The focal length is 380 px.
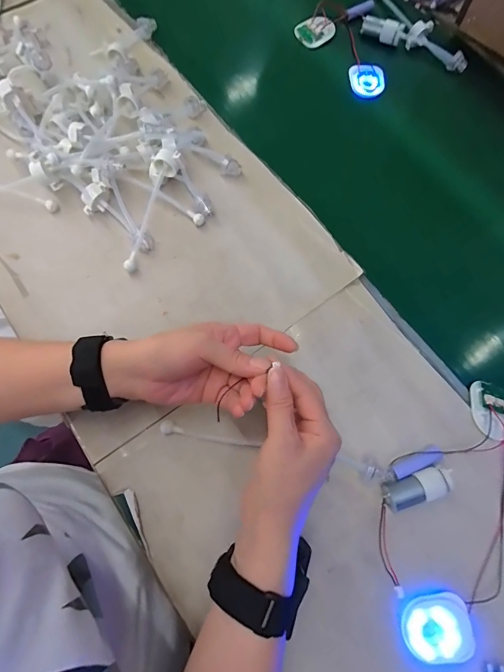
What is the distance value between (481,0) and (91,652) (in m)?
0.819

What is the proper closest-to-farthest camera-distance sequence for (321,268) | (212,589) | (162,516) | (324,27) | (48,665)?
(48,665)
(212,589)
(162,516)
(321,268)
(324,27)

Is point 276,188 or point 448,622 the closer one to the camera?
point 448,622

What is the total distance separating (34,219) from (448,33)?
2.199 feet

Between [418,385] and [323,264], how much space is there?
167mm

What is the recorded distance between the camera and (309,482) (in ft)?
0.872

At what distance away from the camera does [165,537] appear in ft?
1.105

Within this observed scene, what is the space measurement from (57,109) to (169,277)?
25.9 centimetres

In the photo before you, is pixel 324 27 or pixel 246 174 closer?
pixel 246 174

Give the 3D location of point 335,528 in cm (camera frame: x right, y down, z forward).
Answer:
(7.7, 17.6, 34.5)

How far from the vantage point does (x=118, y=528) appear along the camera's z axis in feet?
1.212

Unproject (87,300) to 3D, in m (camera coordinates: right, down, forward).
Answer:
(-0.186, -0.040, 0.425)

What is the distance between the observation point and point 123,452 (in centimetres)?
35.9

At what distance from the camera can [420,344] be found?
40.7cm

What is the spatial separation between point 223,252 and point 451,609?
406 millimetres

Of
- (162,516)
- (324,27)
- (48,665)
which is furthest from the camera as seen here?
(324,27)

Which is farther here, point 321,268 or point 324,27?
point 324,27

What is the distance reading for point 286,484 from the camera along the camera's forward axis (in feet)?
0.863

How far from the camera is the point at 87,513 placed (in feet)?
1.213

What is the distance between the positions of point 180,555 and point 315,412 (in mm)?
180

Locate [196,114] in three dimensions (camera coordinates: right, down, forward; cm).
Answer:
(-7.3, -29.2, 49.7)

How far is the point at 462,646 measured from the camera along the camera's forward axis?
312 millimetres

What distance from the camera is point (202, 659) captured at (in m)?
0.268
